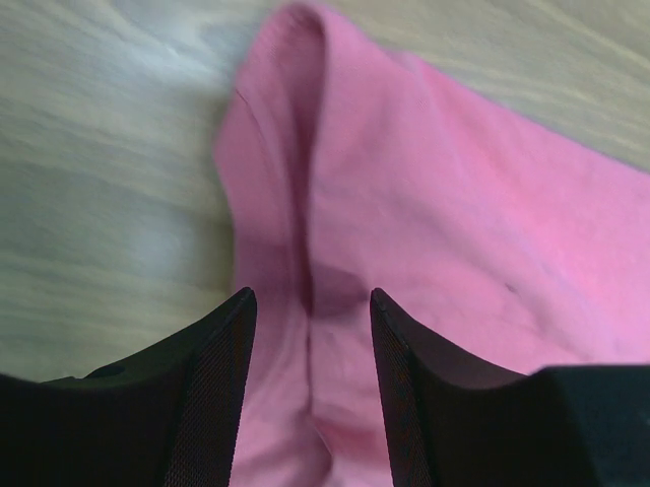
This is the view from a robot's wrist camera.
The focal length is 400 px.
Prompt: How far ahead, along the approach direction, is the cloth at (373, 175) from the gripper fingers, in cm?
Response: About 3.6 cm.

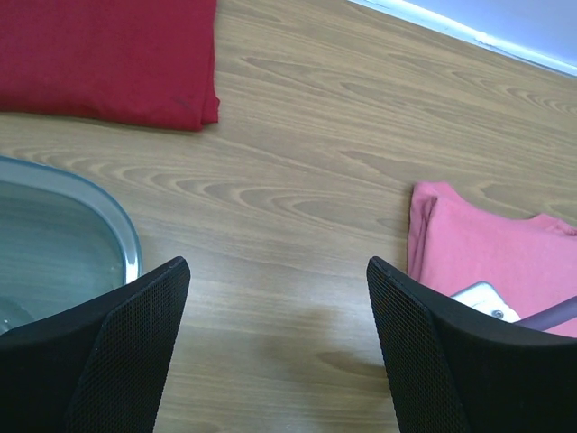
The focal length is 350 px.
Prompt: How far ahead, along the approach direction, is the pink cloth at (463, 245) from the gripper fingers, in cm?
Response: About 15.0 cm.

